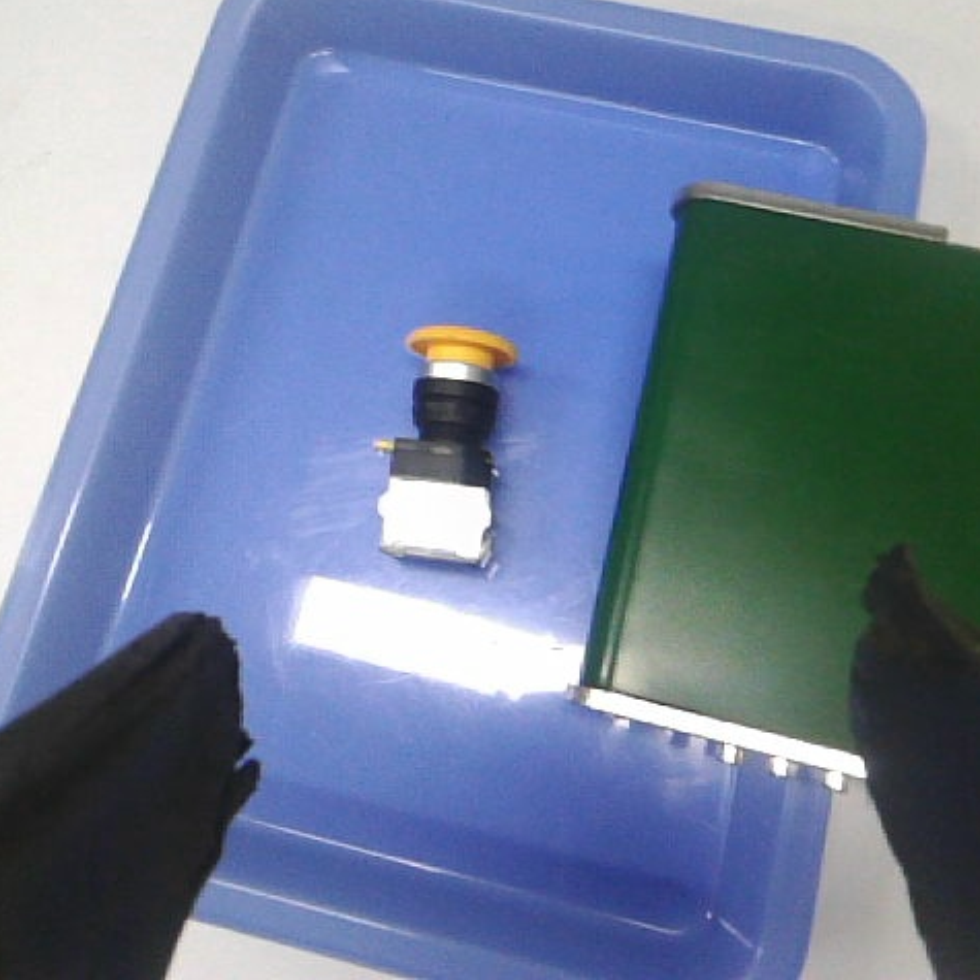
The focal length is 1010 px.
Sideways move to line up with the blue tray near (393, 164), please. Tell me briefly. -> Just about 5.4 centimeters left.
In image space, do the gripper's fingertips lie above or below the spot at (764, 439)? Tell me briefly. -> The gripper's fingertips appear below the spot at (764, 439) in the shot.
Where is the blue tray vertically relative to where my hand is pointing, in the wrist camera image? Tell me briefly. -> Shift 3.6 centimeters up to line up.
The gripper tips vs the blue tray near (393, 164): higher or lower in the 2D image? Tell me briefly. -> The gripper tips are lower in the 2D image.
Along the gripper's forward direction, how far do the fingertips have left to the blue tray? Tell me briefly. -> Something like 30.0 centimeters.
